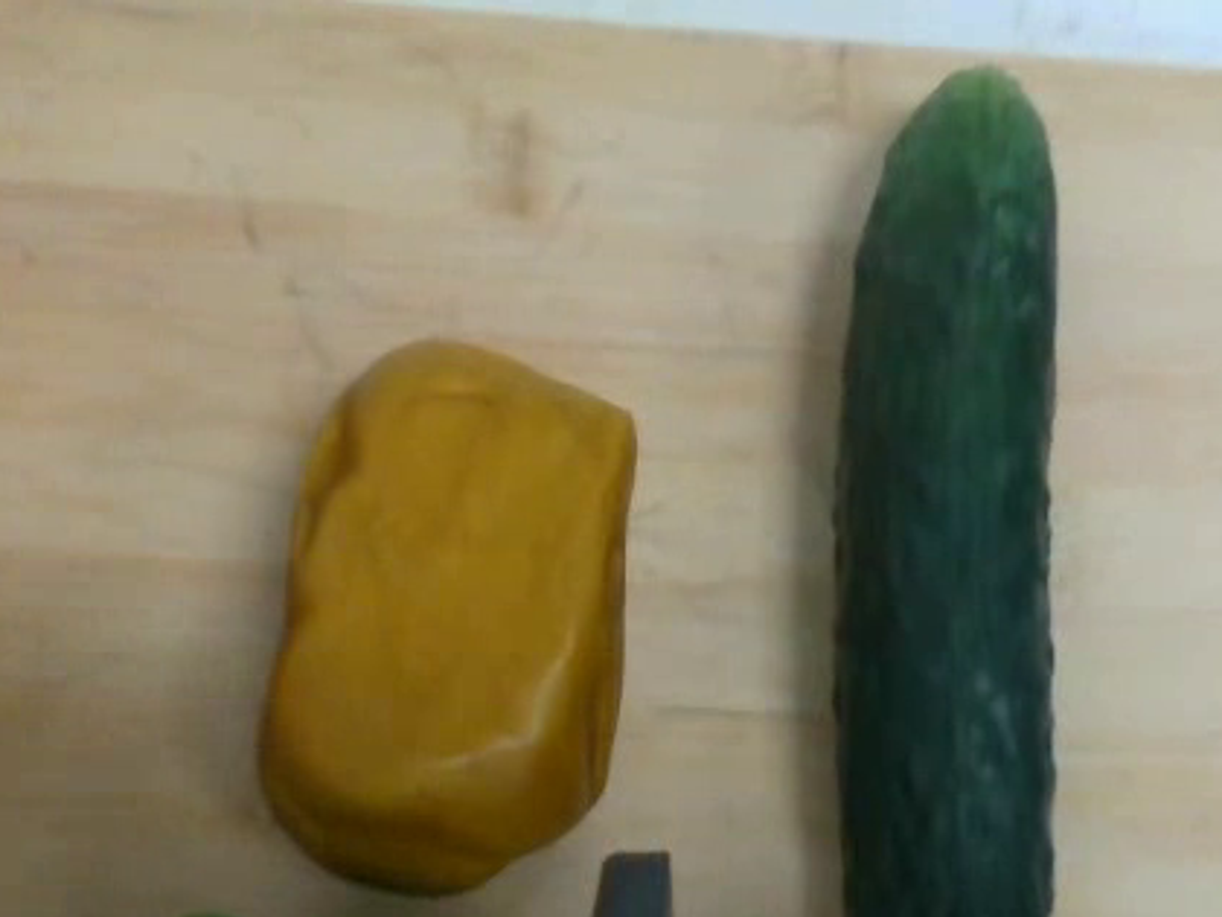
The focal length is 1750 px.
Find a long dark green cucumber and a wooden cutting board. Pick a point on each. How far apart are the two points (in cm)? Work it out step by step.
Long dark green cucumber: pixel (949, 365), depth ≈ 30.4 cm
Wooden cutting board: pixel (199, 205), depth ≈ 33.8 cm
Gap in the image plane ≈ 14.4 cm
Depth gap = 33.8 − 30.4 = 3.4 cm
Distance = √(gap in the image plane² + depth gap²) = √(14.4² + 3.4²) = 14.8 cm
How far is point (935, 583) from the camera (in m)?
0.29
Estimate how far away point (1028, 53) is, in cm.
38.1
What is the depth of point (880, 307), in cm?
31.6
